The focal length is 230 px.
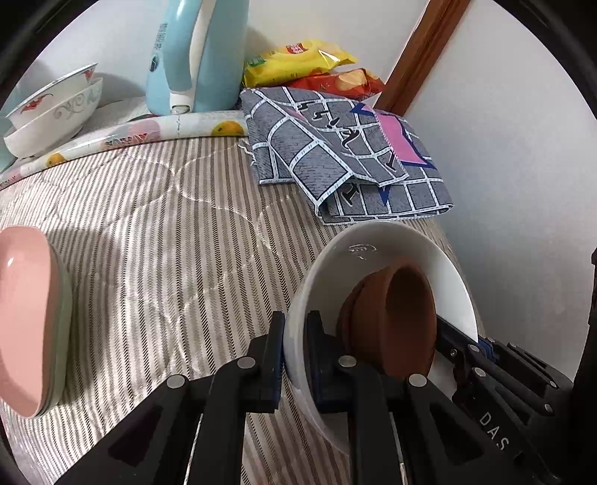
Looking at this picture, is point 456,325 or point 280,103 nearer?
point 456,325

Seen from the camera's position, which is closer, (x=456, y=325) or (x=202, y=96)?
(x=456, y=325)

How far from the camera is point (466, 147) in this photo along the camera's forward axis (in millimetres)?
310

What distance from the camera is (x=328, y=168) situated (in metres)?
0.168

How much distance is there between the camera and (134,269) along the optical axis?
0.146 meters

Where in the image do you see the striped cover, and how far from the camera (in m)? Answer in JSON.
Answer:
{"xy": [157, 243], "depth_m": 0.163}

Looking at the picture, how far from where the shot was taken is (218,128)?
226 mm

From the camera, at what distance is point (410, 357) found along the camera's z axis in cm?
11.3

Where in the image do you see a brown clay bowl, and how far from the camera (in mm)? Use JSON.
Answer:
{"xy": [407, 313], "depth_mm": 121}

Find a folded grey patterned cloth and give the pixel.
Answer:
(347, 157)

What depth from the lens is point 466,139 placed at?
0.305m

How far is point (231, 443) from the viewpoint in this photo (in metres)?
0.043

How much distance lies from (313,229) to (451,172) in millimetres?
363

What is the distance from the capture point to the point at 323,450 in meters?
0.121

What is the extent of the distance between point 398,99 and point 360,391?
1.934 ft

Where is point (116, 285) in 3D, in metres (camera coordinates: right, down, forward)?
(-0.137, 0.020, 0.136)

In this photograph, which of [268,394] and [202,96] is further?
[202,96]

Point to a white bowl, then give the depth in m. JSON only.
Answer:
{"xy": [373, 257], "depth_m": 0.128}

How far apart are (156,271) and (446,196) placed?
1.142 feet

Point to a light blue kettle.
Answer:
[194, 56]

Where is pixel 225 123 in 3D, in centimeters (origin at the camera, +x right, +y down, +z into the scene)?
(-8.1, -15.9, 22.6)

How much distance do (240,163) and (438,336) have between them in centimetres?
24.3
